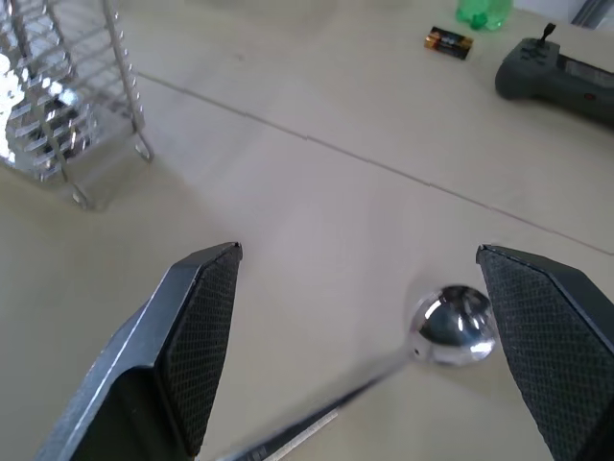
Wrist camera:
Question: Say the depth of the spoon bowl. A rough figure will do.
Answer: 22 centimeters.

